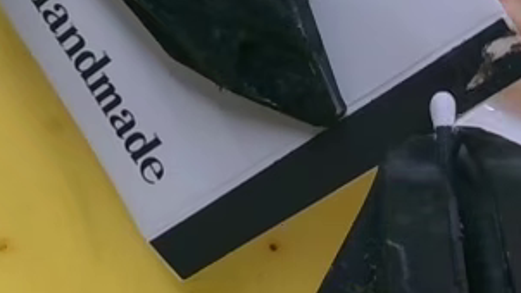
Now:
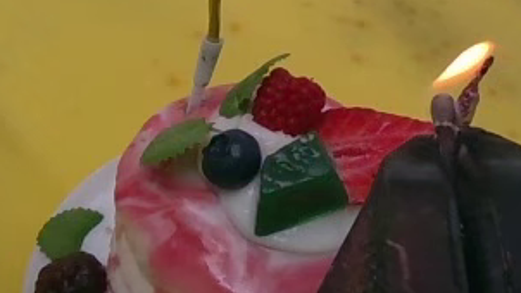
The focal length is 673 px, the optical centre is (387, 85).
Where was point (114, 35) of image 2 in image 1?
out of view
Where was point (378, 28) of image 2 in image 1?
out of view
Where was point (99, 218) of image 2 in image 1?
out of view
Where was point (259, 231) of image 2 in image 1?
out of view
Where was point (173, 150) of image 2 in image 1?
out of view
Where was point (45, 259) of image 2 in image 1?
out of view
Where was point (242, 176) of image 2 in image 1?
out of view
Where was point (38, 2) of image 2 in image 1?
out of view
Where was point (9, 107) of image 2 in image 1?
out of view
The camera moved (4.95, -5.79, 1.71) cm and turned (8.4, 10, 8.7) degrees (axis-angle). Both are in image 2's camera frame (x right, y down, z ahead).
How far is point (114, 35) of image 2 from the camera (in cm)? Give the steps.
Match in image 1: out of view, so can't triangulate
Estimated depth ≈ 28.8 cm
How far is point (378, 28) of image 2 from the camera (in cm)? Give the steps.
Match in image 1: out of view, so can't triangulate
Estimated depth ≈ 34.9 cm
